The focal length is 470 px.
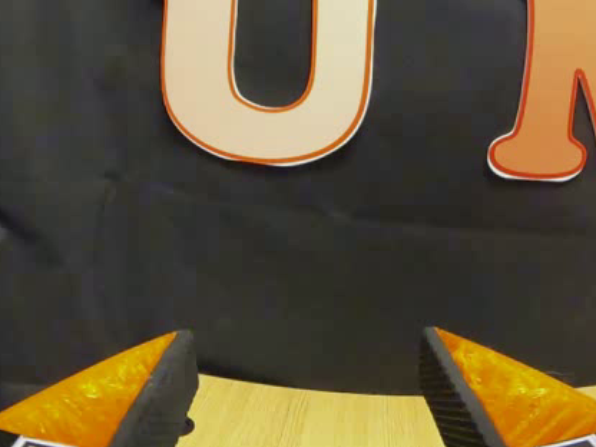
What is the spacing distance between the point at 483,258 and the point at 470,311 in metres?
0.090

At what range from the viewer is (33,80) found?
0.569m

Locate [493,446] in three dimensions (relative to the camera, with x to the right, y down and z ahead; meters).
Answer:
(0.043, 0.060, 0.087)

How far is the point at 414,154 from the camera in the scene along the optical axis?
20.66 inches

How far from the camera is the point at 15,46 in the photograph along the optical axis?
0.538 m

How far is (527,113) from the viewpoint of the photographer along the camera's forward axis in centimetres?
46.6

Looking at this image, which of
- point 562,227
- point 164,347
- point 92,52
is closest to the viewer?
point 164,347

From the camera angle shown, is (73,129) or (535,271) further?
(73,129)

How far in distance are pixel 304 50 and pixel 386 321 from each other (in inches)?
16.59

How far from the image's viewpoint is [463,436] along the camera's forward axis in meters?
0.106

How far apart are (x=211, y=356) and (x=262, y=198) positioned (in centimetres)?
32.1

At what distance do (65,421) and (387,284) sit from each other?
0.530 m

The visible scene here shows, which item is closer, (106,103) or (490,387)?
(490,387)

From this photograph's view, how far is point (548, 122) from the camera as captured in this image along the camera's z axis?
1.514 feet

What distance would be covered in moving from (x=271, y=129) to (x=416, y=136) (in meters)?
0.182

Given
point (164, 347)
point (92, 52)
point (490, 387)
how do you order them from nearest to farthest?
1. point (490, 387)
2. point (164, 347)
3. point (92, 52)

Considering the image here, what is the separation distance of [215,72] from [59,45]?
0.865 feet

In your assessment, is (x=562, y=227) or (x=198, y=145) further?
(x=198, y=145)

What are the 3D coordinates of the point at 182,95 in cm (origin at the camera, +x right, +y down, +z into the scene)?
(-16.0, -19.6, 59.1)

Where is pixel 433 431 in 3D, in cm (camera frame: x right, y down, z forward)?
(18.5, 34.3, 57.1)

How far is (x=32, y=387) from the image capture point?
64.1 cm

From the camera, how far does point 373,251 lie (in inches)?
22.94

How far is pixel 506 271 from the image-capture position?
545mm
